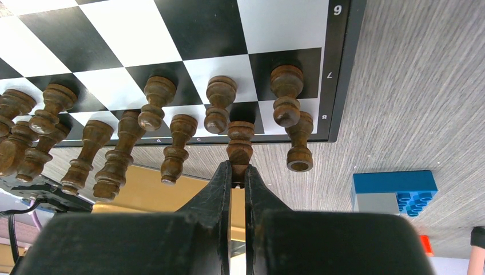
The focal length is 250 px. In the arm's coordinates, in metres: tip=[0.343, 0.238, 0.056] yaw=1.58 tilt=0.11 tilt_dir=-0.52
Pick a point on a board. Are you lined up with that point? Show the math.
Board: at (91, 46)
Where the gripper would land: (241, 132)
Offset right in the image ~ -0.070 m
Offset up in the image ~ 0.063 m
Image right, in the arm's axes = (cos(yaw), sin(yaw)) = (cos(1.58), sin(1.58)) = (-0.009, 1.000)
Image up, in the arm's axes = (-sin(yaw), cos(yaw)) = (-1.000, -0.009)
Move = offset right * image right + offset up * image up = -0.070 * (-0.009, 1.000) + 0.063 * (-1.000, -0.009) = (-0.062, -0.071) m
New position = tip + move = (0.343, 0.238) + (-0.062, -0.071) = (0.281, 0.167) m
Length of the move = sqrt((-0.062)**2 + (-0.071)**2) = 0.094 m
Lined up (within 0.02 m)? 0.094 >= 0.02, so no
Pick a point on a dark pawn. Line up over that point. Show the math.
Dark pawn: at (287, 74)
Where the gripper would land: (241, 132)
Offset right in the image ~ 0.022 m
Offset up in the image ~ 0.058 m
Image right, in the arm's axes = (cos(yaw), sin(yaw)) = (cos(1.58), sin(1.58)) = (-0.009, 1.000)
Image up, in the arm's axes = (-sin(yaw), cos(yaw)) = (-1.000, -0.009)
Move = offset right * image right + offset up * image up = 0.022 * (-0.009, 1.000) + 0.058 * (-1.000, -0.009) = (-0.058, 0.021) m
New position = tip + move = (0.343, 0.238) + (-0.058, 0.021) = (0.285, 0.259) m
Length of the move = sqrt((-0.058)**2 + 0.021**2) = 0.062 m
Already lined up (within 0.02 m)? 0.062 >= 0.02, so no
